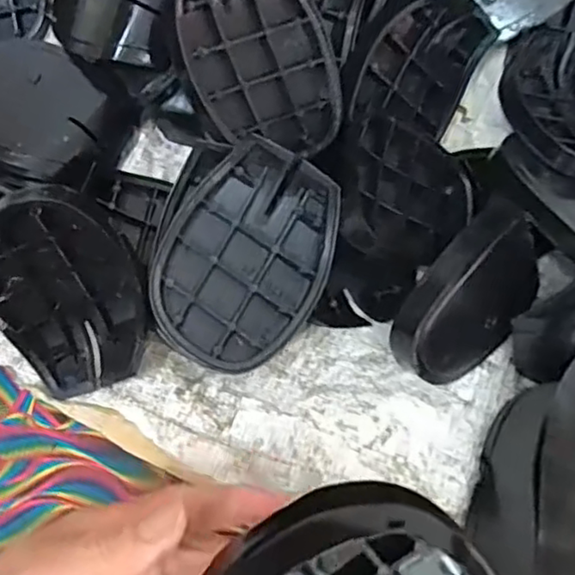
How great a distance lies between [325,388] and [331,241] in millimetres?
92

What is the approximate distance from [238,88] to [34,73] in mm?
141

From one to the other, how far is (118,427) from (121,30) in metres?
0.242

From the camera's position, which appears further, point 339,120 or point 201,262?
point 339,120

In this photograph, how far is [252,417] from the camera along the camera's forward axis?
1.216ft

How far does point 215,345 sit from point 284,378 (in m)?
0.061

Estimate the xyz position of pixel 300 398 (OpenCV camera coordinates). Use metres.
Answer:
(0.004, 0.065, 0.380)

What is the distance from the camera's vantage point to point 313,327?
40.7 centimetres

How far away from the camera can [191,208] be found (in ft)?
1.147

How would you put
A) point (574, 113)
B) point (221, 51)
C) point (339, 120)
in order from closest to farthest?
point (221, 51), point (339, 120), point (574, 113)

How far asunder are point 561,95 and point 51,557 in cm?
41.8

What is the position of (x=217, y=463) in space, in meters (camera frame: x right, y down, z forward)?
(-0.044, 0.101, 0.361)

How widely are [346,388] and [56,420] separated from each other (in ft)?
0.574

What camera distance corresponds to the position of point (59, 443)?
0.351 m

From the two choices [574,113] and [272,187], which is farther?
[574,113]

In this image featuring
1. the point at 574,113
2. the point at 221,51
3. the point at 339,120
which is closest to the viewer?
the point at 221,51

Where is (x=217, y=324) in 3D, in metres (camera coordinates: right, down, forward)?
(-0.041, 0.020, 0.347)

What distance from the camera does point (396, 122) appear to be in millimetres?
404

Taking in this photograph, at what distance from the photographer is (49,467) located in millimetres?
345

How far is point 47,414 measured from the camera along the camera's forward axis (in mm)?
354

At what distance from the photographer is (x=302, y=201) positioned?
0.363 metres

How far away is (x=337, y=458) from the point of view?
367 millimetres
